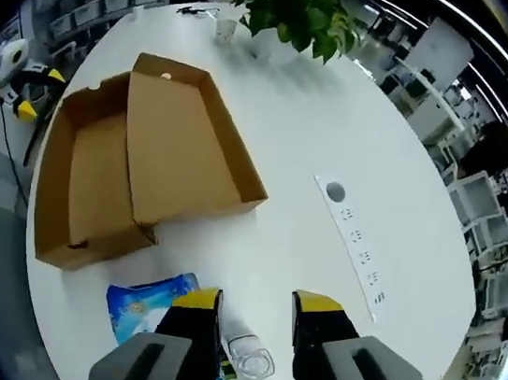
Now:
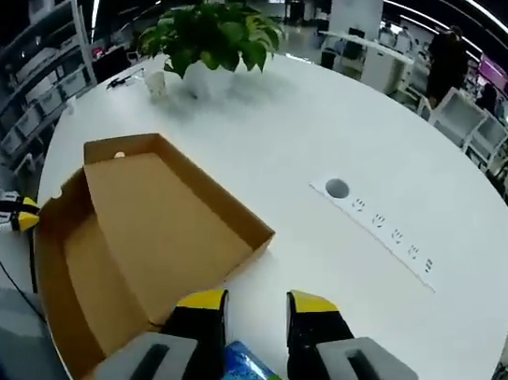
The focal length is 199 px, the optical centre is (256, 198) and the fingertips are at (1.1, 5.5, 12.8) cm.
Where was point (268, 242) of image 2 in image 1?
[258, 202]
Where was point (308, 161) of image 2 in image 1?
[323, 157]
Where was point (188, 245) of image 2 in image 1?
[193, 174]
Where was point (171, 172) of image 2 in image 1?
[205, 111]
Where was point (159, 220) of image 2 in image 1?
[179, 144]
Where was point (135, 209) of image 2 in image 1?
[162, 126]
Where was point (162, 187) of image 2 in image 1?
[192, 118]
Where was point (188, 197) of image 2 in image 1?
[210, 138]
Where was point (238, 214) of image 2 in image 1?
[244, 169]
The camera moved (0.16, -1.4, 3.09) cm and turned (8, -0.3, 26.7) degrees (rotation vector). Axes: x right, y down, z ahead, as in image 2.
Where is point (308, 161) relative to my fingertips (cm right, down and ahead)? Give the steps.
Match in image 1: (323, 157)
Lens distortion: small
With the camera's turn undone = (323, 157) rotated by (-8, 0.3, -26.7) degrees = (304, 159)
Disparity in x = 304 - 308 = -4 px, too small to triangulate
Depth by eye ≈ 34.8 cm
Right of the camera ≈ 9.5 cm
Down from the camera ≈ -6.8 cm
From the fingertips = (right, down, depth) - fingertips = (9.5, -6.8, 34.8) - (1.1, 5.5, 12.8) = (8.4, -12.3, 22.0) cm
Would closing now pinch that exact spot? no
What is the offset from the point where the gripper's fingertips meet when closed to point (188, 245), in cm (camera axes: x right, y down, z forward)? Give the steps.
Match in image 1: (193, 174)
Lens distortion: too large to triangulate
Depth by eye ≈ 21.0 cm
Right of the camera ≈ -7.6 cm
Down from the camera ≈ 5.3 cm
From the fingertips = (right, down, depth) - fingertips = (-7.6, 5.3, 21.0) - (1.1, 5.5, 12.8) = (-8.7, -0.2, 8.2) cm
Would closing now pinch that exact spot? no
